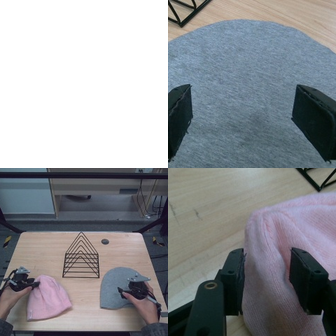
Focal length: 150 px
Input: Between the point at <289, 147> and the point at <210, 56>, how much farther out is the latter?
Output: 2.7 centimetres.
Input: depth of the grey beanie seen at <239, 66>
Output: 15.9 centimetres.
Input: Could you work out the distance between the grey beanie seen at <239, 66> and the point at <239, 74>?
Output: 1.0 centimetres.
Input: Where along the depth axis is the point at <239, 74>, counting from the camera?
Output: 15.4 centimetres.
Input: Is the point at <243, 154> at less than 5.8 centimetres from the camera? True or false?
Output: False.
